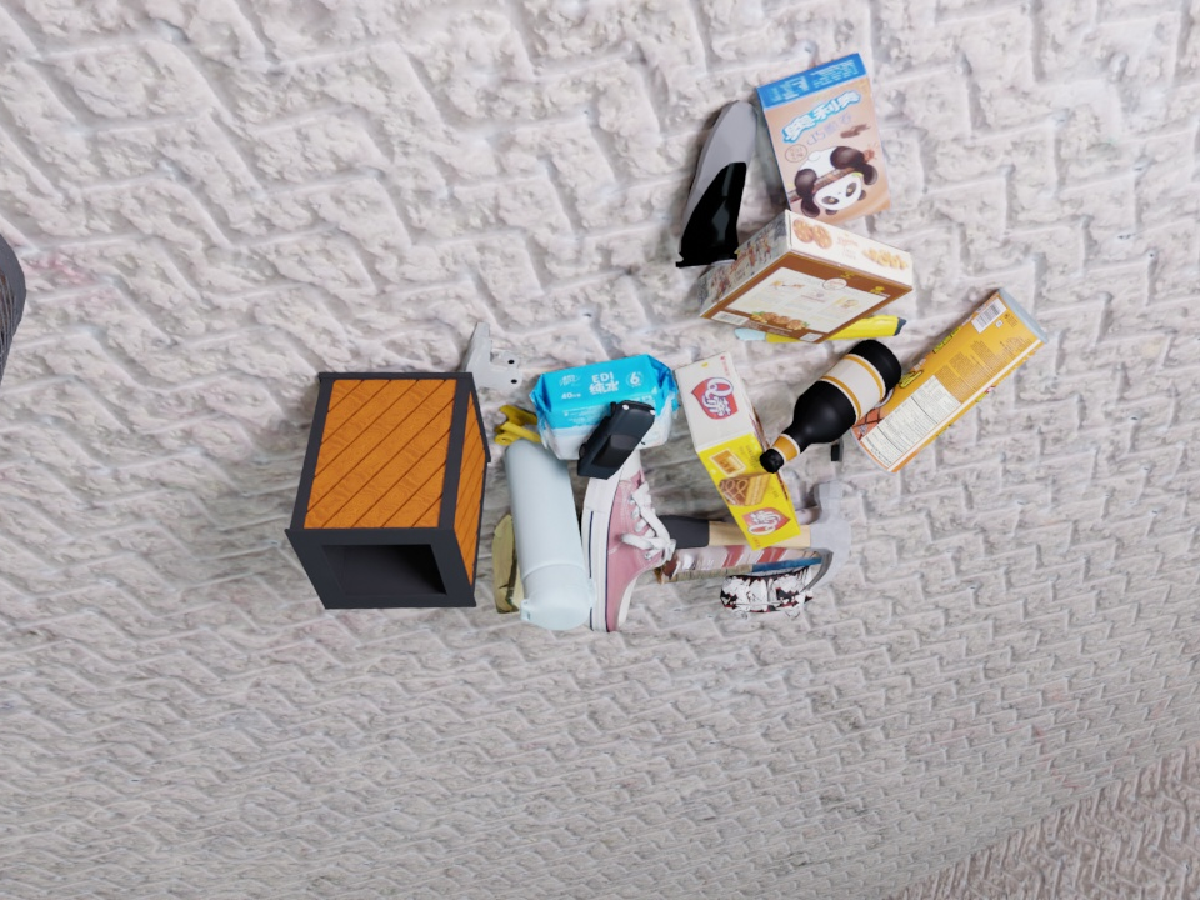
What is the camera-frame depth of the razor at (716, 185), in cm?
95.5
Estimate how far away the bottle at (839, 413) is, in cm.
116.4
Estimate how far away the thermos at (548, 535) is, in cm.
117.2
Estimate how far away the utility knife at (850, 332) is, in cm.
116.1
